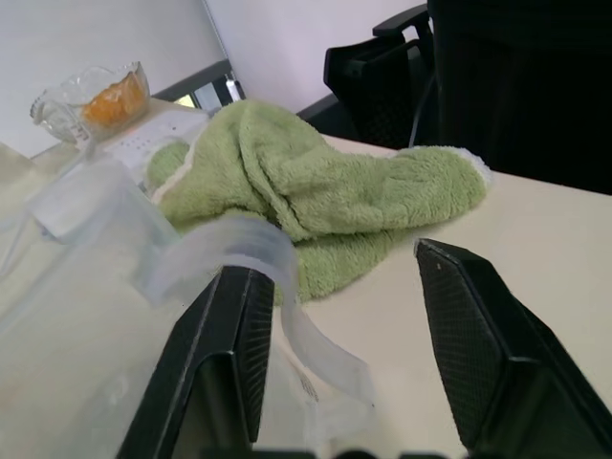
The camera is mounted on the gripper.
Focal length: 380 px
For the surface at (430, 329) and the surface at (297, 171), whose distance to the camera is larger? surface at (297, 171)
I'm wondering how far the surface at (430, 329) is from the surface at (80, 87). Report lengths in cm. Round it. Leave out the unit. 58
Has the surface at (144, 120) got more than 80 centimetres of space between it and the camera? no
camera to the surface at (338, 97) distance pls
Report lengths in cm. Round it. Leave out the unit. 80
Say how far the surface at (338, 97) is from the surface at (297, 171). Report lengths in cm. Round it. Leave out the unit. 67
